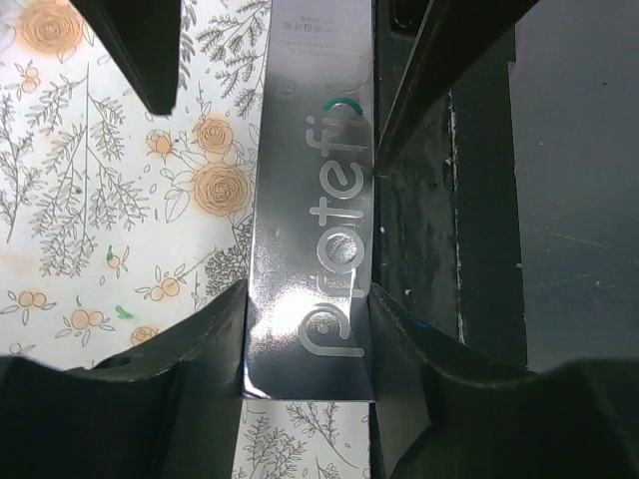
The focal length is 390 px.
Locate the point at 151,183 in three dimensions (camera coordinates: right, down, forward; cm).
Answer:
(-11.4, -4.3, 27.8)

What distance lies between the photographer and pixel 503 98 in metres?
0.335

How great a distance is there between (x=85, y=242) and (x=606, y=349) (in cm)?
40.7

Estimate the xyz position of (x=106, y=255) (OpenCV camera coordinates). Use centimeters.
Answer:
(-14.0, 0.9, 26.6)

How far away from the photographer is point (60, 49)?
28.2cm

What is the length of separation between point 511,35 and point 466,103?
3.36 inches

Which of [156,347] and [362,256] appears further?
[362,256]

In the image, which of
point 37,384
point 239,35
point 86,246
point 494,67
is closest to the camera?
point 37,384

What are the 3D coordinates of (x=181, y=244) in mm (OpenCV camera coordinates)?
(-92, 1, 275)

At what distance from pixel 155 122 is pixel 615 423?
0.307 meters

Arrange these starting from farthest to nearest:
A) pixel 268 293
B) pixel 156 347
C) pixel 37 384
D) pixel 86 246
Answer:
1. pixel 86 246
2. pixel 268 293
3. pixel 156 347
4. pixel 37 384

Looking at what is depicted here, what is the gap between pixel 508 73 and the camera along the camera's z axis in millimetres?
340

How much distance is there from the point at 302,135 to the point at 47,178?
0.216 m

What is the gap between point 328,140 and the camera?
14.6 centimetres

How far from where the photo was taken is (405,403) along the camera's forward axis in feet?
0.267

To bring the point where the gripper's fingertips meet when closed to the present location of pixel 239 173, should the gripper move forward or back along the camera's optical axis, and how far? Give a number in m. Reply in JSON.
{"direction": "forward", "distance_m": 0.139}

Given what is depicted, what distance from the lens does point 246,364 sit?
0.123 metres

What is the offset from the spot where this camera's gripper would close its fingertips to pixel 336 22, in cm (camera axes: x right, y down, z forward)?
(1.2, -10.9, 1.2)

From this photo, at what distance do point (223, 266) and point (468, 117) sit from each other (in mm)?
235

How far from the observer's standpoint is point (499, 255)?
311 mm

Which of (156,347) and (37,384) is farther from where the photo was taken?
(156,347)

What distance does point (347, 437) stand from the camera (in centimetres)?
27.2

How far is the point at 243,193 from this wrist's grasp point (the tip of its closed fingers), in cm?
15.6

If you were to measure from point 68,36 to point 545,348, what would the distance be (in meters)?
0.434

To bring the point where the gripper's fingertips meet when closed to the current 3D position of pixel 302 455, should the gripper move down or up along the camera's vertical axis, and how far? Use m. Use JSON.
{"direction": "down", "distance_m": 0.127}

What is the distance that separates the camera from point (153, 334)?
26.3cm

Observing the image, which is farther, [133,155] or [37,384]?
[133,155]
